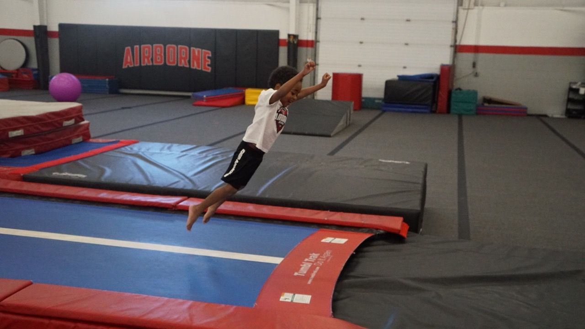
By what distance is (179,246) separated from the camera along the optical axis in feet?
10.5

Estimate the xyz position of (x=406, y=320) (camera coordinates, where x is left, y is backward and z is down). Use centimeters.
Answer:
(-51, -230, 69)

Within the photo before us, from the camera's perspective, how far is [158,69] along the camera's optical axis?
1384cm

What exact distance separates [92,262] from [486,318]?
2.07 metres

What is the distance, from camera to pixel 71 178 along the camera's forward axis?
4305mm

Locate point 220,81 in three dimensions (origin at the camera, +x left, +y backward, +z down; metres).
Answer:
(1.87, -13.57, -2.18)

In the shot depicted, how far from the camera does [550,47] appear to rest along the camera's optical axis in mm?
11586

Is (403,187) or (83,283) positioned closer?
(83,283)

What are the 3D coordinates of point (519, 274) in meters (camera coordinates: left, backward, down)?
(-1.22, -2.79, 0.59)

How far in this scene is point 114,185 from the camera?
4207 millimetres

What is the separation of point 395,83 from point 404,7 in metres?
1.90

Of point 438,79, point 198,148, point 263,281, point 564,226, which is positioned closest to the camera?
point 263,281

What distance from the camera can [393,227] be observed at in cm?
337

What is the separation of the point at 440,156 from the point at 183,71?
8665mm

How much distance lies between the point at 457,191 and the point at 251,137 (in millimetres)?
2861

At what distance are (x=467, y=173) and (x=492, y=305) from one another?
12.2 feet

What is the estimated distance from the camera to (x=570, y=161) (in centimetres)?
674

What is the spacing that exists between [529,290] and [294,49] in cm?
1076

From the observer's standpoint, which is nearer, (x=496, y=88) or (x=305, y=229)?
(x=305, y=229)

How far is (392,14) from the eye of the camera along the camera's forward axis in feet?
40.3

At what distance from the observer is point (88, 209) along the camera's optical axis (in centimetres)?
385

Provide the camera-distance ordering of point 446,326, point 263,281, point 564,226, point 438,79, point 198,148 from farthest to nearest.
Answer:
point 438,79
point 198,148
point 564,226
point 263,281
point 446,326

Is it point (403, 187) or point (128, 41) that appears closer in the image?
point (403, 187)
